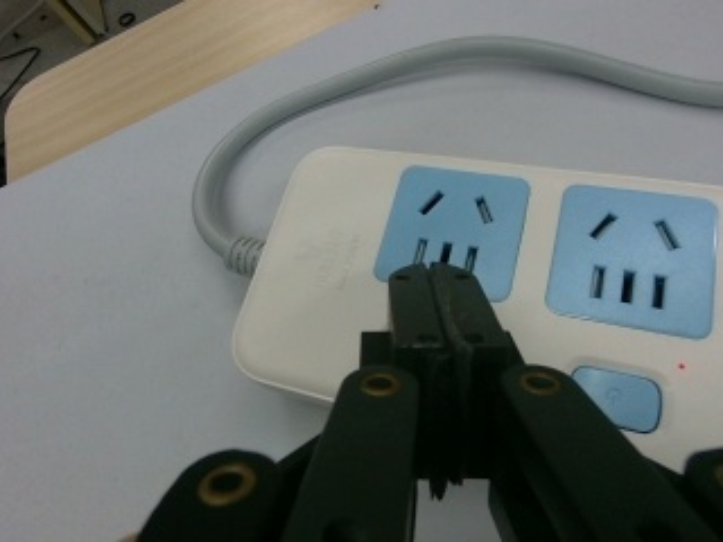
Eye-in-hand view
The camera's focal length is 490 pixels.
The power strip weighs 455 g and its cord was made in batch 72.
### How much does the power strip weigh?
The power strip weighs 455 g.

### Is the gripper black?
Yes

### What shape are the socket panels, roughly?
Square

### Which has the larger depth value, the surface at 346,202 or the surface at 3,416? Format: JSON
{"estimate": "surface at 3,416"}

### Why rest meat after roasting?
Resting lets the juices settle back through the meat so it stays moist when cut.

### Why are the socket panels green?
They're blue, not green.

